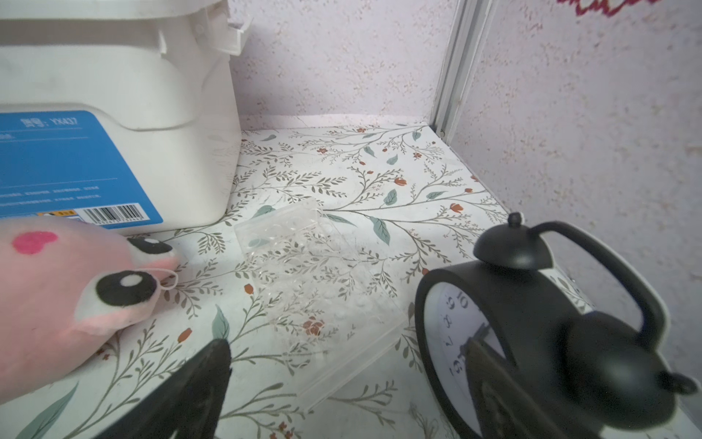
In the picture, is moving to the black alarm clock at (535, 369) from the centre a move away from or towards the right edge?
a. towards
b. away from
Answer:
a. towards
Facing the lens head-on, would the black alarm clock at (535, 369) be off to your right or left?
a. right
b. left
Answer:
b. left
